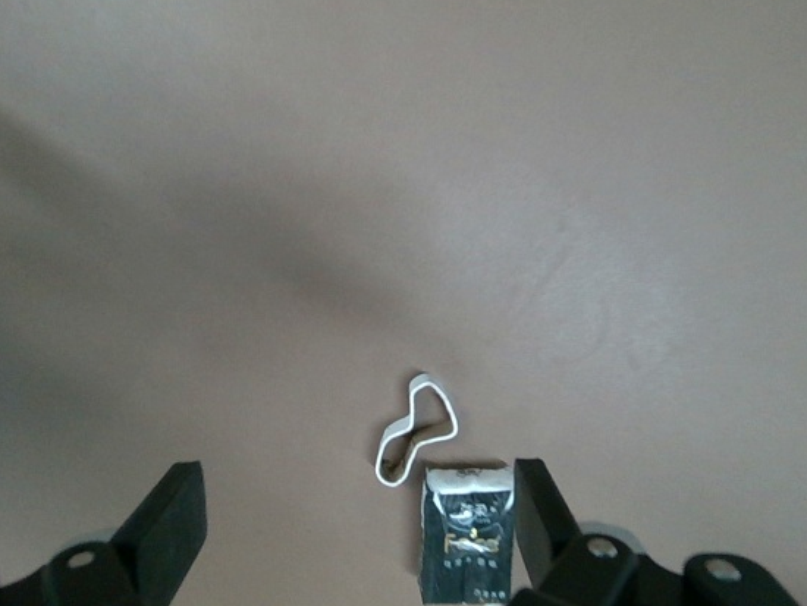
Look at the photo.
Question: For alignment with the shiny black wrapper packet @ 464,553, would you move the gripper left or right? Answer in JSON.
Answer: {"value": "right"}

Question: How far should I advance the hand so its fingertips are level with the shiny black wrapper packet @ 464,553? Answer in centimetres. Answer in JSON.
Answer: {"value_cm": 14}

